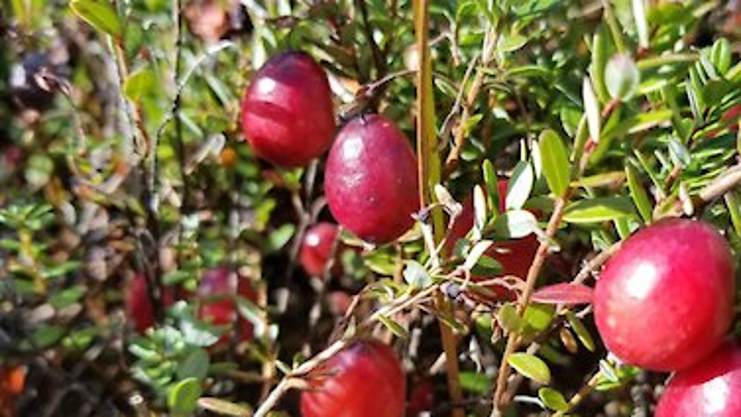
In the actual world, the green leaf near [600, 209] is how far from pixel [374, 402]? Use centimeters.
4.8 cm
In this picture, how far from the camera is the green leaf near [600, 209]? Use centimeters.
18.7 cm
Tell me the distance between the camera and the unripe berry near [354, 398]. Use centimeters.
21.5 cm
